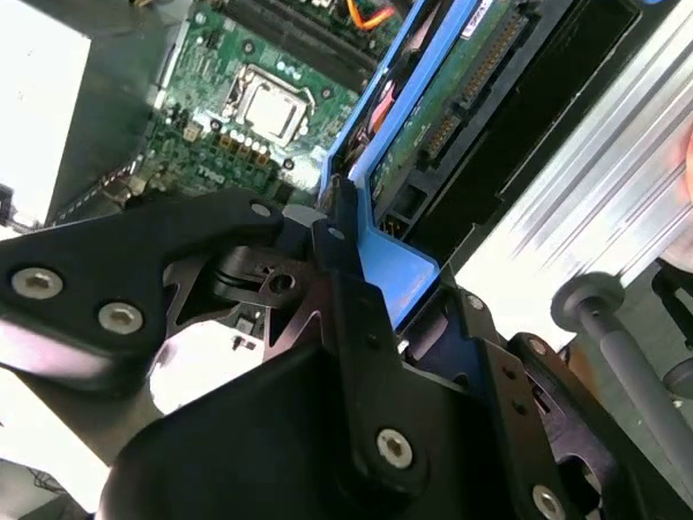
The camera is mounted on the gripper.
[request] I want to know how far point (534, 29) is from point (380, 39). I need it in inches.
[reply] 10.9 in
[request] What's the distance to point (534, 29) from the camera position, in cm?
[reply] 11.9 cm
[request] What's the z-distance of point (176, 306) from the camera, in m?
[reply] 0.096 m
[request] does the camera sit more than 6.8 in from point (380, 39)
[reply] Yes
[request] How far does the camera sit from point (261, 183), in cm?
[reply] 44.2 cm
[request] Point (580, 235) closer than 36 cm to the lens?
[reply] No
